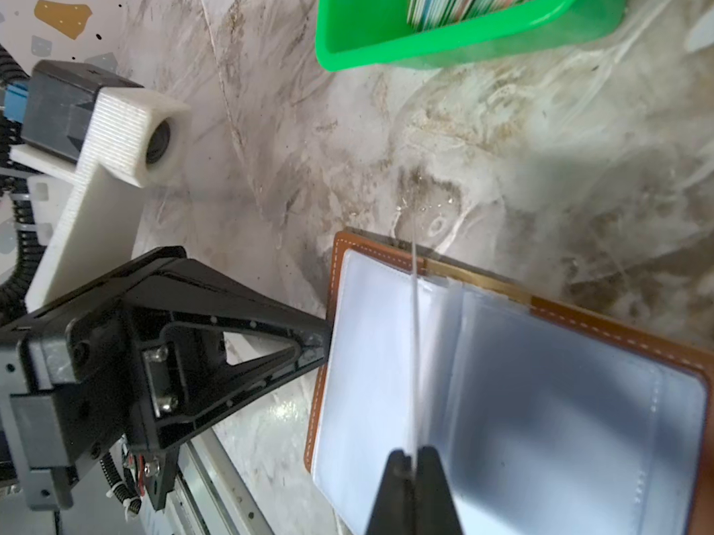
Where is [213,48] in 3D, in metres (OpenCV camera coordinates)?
(-0.099, -0.147, 0.322)

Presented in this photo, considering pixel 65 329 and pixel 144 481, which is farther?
pixel 144 481

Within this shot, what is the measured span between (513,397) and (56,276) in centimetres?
17.0

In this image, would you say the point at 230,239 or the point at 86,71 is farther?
the point at 230,239

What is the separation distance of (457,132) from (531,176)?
0.034 meters

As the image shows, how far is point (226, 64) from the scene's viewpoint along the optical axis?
12.07 inches

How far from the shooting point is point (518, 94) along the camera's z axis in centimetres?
13.2

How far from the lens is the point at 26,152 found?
179mm

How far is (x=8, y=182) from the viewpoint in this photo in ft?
0.645

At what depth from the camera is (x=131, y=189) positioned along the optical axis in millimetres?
201

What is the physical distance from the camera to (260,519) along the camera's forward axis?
0.916 feet

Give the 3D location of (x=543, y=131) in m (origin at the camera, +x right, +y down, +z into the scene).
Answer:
(0.056, -0.038, 0.126)

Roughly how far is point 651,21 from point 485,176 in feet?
0.201

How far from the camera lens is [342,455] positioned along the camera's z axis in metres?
0.195

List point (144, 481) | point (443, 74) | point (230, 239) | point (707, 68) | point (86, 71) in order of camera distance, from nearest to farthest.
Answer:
point (707, 68) < point (443, 74) < point (86, 71) < point (230, 239) < point (144, 481)

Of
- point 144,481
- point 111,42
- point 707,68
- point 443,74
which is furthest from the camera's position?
point 111,42

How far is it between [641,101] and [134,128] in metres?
0.166

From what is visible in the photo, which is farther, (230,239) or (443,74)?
(230,239)

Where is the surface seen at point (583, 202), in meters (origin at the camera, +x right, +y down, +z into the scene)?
(0.064, -0.017, 0.118)

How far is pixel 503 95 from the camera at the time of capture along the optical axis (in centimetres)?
13.7

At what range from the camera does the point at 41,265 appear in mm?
186

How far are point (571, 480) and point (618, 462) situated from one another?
1.4cm

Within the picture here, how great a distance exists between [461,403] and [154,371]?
0.123m
